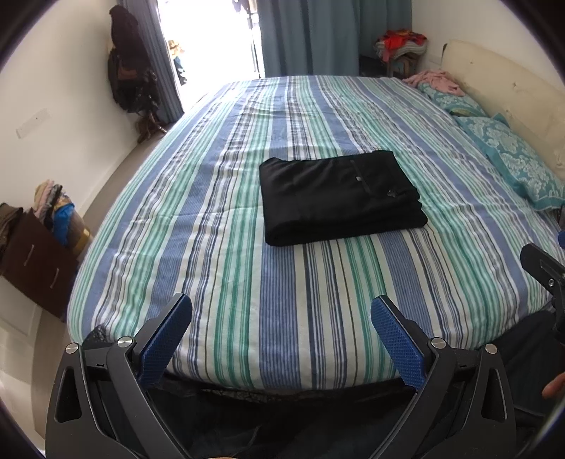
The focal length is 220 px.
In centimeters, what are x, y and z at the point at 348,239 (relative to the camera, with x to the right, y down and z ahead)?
(12.0, 1.0, 36.9)

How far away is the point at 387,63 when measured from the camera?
1521 millimetres

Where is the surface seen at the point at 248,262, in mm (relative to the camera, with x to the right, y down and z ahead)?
(-52, 48, 357)

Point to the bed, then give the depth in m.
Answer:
(247, 300), 0.312 m

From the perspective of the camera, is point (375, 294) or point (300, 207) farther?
point (300, 207)

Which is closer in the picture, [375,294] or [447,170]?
[375,294]

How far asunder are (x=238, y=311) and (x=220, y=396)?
0.146 m

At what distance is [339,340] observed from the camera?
0.255 m

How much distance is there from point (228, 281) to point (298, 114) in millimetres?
740

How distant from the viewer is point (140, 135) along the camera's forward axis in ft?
6.719

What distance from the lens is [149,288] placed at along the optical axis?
342 mm

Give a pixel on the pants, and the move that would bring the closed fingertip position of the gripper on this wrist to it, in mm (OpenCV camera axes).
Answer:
(341, 198), offset (111, -98, 247)

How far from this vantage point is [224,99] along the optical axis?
3.453 ft

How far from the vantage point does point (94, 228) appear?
48.10 inches

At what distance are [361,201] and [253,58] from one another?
108.95 inches

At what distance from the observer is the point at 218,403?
244mm

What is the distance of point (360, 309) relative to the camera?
11.12 inches

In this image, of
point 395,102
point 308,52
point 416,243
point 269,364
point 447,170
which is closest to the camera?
point 269,364

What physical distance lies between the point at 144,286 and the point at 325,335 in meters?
0.325
